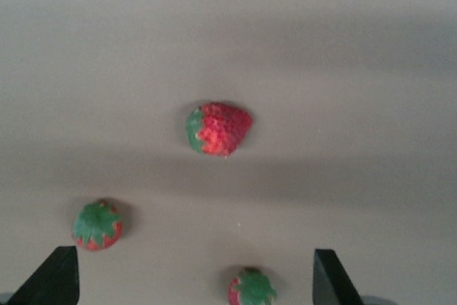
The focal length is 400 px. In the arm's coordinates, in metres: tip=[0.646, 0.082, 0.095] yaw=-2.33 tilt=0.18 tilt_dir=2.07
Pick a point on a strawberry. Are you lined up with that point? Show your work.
Strawberry: at (218, 125)
Spot straight below the gripper: (216, 159)
Offset right in the image ≈ 0.004 m
Offset up in the image ≈ 0.032 m
Image right, in the arm's axes = (cos(yaw), sin(yaw)) = (cos(-2.33), sin(-2.33)) = (-0.688, -0.725)
Image up, in the arm's axes = (-sin(yaw), cos(yaw)) = (0.725, -0.688)
Move = offset right × image right + offset up × image up = 0.004 × (-0.688, -0.725) + 0.032 × (0.725, -0.688) = (0.020, -0.025) m
New position = tip + move = (0.646, 0.082) + (0.020, -0.025) = (0.666, 0.057) m
Length of the move = √(0.020² + (-0.025)²) = 0.032 m
Lined up (within 0.02 m)? 0.032 ≥ 0.02, so no
